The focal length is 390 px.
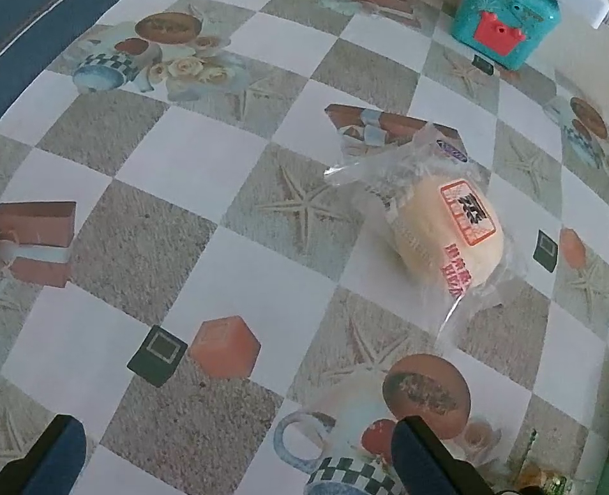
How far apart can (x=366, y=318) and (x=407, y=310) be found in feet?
0.076

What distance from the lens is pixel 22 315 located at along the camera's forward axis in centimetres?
16.0

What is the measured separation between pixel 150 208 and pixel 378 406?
15.2 cm

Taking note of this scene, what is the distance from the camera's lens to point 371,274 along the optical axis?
0.199 meters

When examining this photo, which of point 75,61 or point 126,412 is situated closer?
point 126,412

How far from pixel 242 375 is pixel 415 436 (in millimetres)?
95

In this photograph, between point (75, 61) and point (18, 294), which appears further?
point (75, 61)

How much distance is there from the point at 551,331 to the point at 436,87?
185 mm

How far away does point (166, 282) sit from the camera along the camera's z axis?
18.0 cm

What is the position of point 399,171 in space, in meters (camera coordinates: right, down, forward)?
(0.045, -0.036, 0.178)

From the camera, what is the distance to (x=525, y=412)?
185 mm

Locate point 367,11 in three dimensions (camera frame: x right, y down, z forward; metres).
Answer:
(0.062, -0.206, 0.295)

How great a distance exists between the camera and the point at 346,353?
0.595ft

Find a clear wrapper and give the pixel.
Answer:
(439, 220)

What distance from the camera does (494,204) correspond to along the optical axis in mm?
232

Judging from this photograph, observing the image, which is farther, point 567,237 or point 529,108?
point 529,108

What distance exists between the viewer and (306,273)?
0.635 feet

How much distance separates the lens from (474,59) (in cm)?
29.7
